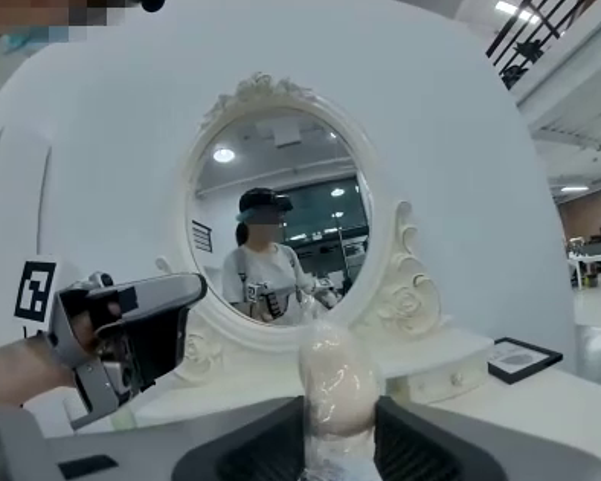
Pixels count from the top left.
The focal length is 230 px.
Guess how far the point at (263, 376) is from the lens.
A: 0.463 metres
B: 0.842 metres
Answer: A
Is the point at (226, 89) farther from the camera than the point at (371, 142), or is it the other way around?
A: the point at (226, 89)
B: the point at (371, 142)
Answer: A
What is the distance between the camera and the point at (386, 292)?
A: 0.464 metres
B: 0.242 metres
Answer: A
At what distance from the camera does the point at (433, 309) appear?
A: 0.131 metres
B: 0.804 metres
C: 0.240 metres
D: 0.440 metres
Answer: D
